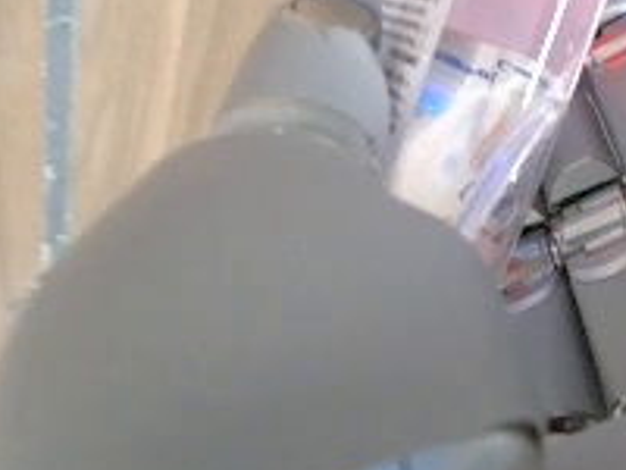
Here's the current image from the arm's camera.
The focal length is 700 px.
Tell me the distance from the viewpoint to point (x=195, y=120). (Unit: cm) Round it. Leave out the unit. 58
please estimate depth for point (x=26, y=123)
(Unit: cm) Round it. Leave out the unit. 42
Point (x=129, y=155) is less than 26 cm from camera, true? no
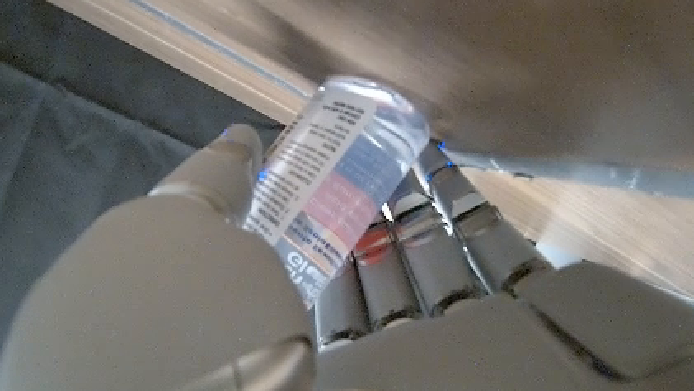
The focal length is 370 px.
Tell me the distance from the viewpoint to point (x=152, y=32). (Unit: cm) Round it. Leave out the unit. 27
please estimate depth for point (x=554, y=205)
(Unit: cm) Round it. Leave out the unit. 18
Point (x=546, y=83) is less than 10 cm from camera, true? yes
